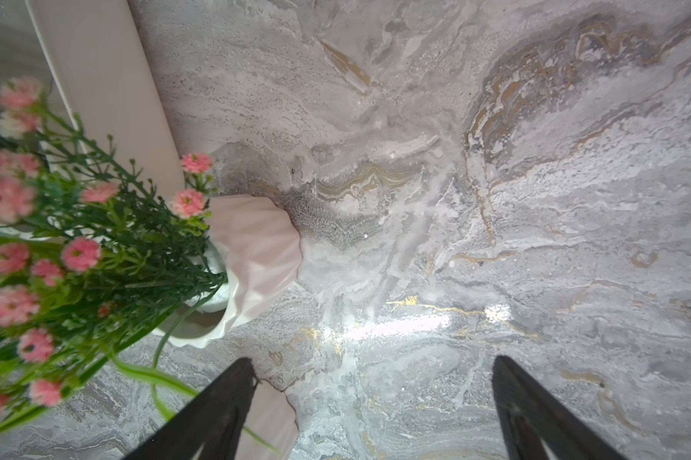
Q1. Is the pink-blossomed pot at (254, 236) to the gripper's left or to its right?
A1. left

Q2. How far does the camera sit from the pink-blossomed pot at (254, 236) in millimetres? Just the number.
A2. 171

